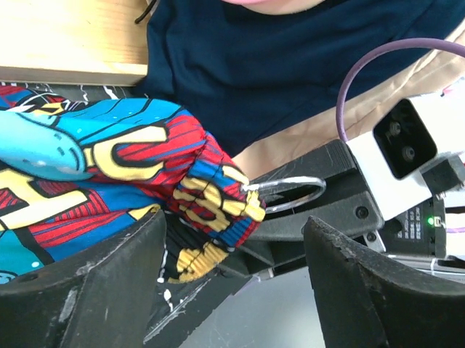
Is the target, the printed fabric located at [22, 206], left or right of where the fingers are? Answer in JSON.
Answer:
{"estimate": "left"}
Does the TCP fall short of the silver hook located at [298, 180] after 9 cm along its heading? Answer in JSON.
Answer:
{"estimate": false}
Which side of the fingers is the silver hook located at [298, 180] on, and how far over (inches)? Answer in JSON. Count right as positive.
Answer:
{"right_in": 1.6}
